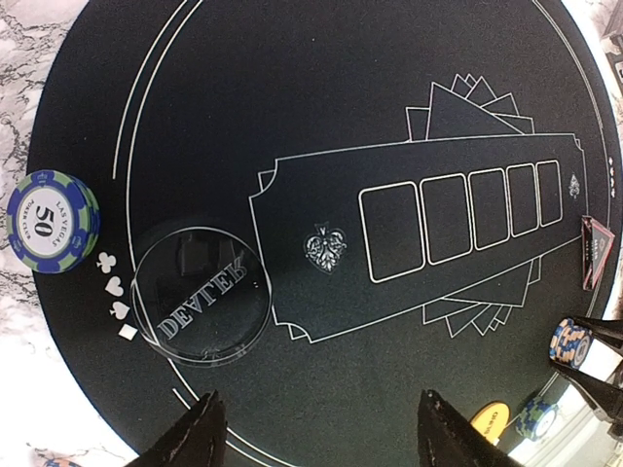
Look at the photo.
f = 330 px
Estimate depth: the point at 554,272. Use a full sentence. The point at 554,272 appears at a camera distance of 8.3 in.
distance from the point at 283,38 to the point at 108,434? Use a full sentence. The straight-line distance between the point at 283,38 and the point at 108,434 is 8.6 in.
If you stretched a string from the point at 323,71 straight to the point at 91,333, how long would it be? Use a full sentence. The segment joining the point at 323,71 and the point at 91,333 has a length of 6.4 in.
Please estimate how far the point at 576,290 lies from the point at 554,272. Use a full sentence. Between the point at 576,290 and the point at 554,272, the distance is 2.0 in.
